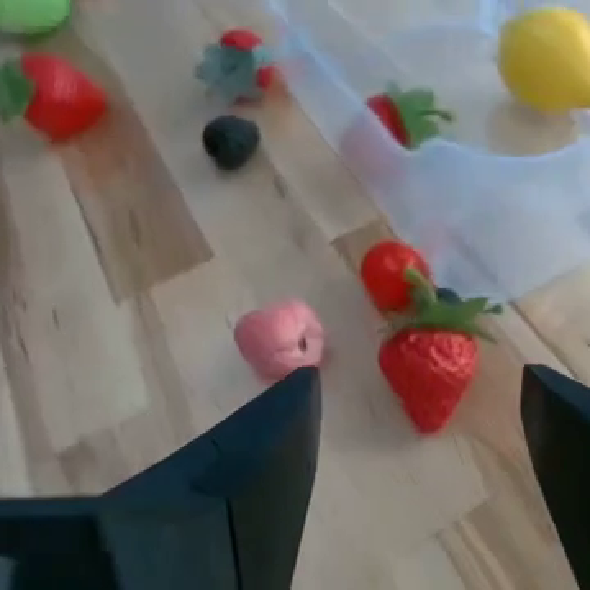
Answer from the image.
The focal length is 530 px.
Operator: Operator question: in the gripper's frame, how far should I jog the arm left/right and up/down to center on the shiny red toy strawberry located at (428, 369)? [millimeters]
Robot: Right 6mm and down 25mm.
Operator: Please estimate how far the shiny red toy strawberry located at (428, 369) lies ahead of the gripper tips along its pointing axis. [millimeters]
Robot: 54mm.
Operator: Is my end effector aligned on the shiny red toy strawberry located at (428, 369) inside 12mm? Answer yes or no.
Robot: No.
